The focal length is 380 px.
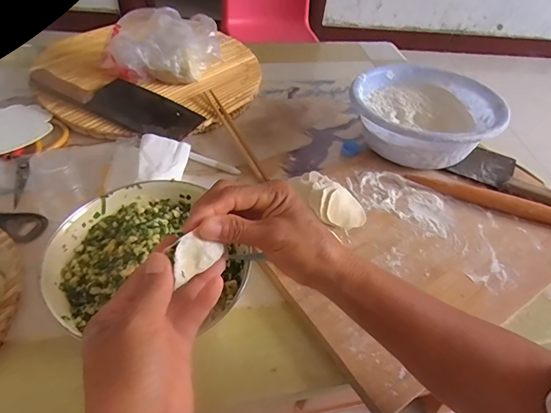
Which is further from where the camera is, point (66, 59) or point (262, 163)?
point (66, 59)

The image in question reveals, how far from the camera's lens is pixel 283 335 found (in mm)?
427

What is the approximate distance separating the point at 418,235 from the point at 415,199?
7.1 cm

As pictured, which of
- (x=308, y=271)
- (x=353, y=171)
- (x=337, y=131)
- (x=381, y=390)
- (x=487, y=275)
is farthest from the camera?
(x=337, y=131)

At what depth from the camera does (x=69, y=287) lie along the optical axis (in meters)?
0.39

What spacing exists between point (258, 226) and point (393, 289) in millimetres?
118

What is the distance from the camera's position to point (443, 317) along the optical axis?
0.972 ft

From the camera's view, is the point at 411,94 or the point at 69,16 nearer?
the point at 411,94

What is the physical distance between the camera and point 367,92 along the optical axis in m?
0.65

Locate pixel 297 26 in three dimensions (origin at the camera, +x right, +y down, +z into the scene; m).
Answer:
(0.080, -0.663, 1.402)

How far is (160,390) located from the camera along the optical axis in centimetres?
20.6

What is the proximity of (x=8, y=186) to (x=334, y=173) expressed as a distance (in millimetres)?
480

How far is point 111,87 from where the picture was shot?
66.8 centimetres

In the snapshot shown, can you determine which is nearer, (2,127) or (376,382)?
(376,382)

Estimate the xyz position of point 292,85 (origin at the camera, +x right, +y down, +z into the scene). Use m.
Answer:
(0.036, -0.256, 0.804)

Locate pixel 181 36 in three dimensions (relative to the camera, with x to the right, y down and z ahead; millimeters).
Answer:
(-172, -313, 701)

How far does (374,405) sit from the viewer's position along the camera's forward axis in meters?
0.38

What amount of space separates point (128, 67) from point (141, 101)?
7.9 centimetres

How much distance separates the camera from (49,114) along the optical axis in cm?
64.5

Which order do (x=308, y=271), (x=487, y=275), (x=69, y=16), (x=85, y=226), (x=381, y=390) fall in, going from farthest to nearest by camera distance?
1. (x=69, y=16)
2. (x=487, y=275)
3. (x=85, y=226)
4. (x=381, y=390)
5. (x=308, y=271)

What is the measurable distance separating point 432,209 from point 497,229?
3.52 inches

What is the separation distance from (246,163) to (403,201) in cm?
24.9

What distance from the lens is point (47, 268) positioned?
1.229ft
